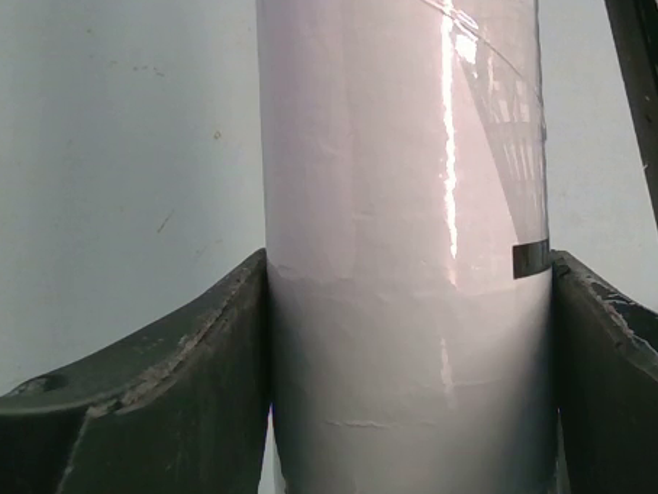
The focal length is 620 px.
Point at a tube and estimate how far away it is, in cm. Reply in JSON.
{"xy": [409, 274], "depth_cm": 10.7}
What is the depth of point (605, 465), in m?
0.100
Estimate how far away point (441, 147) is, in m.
0.108
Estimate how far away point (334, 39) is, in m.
0.109
